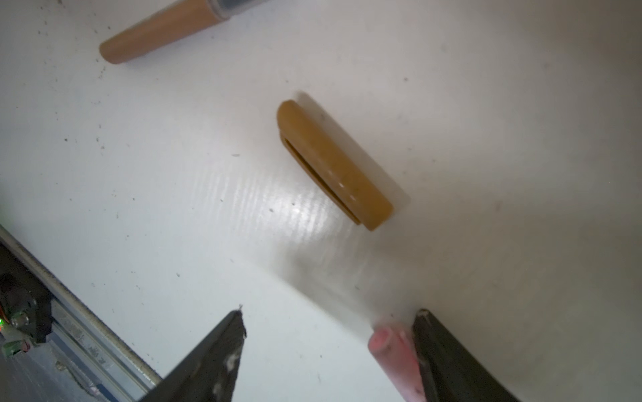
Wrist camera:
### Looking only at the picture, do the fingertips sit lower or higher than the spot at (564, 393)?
higher

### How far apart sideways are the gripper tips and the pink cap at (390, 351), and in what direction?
right 2.7 cm

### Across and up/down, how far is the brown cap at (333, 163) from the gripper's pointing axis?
right 0.2 cm, then up 6.0 cm

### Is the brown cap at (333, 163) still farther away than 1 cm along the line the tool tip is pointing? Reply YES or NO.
YES

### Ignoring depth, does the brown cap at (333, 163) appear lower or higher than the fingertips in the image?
higher

